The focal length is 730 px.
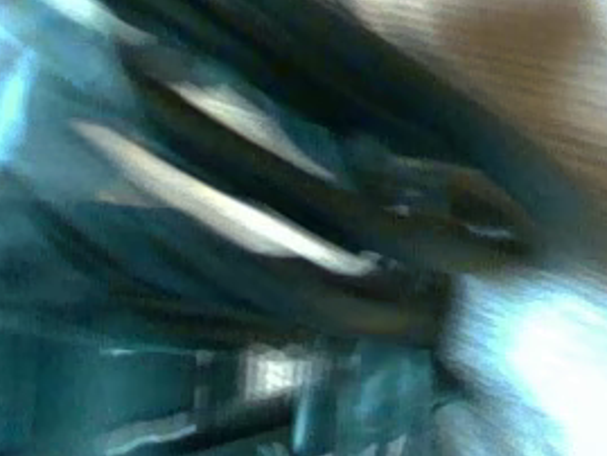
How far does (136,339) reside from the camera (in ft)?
0.50

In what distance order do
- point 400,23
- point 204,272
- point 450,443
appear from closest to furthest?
1. point 204,272
2. point 400,23
3. point 450,443

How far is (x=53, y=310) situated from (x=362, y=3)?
12.4 cm

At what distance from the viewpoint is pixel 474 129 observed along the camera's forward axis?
0.18m

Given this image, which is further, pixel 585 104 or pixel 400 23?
pixel 400 23

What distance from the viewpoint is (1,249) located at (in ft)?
0.46

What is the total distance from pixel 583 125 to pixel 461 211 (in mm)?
36

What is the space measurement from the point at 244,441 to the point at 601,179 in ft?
0.31

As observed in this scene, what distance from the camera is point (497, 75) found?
174 mm

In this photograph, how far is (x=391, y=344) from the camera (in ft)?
0.56

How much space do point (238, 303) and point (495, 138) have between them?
0.07 metres

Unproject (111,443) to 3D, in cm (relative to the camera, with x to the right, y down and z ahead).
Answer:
(-4.0, 4.5, 15.3)

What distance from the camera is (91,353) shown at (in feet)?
0.49

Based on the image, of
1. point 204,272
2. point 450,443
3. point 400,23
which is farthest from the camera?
point 450,443

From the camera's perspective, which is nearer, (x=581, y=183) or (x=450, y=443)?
(x=581, y=183)

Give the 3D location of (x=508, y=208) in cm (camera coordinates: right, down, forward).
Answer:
(5.0, -0.5, 17.6)

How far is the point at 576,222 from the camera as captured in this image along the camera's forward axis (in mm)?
165

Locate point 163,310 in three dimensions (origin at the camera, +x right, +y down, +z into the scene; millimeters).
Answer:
(-29, 17, 153)

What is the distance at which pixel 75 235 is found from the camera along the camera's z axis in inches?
5.68

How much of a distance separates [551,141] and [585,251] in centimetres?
2.6

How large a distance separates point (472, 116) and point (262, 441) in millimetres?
91

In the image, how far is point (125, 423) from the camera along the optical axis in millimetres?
153

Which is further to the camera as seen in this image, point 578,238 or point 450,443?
point 450,443
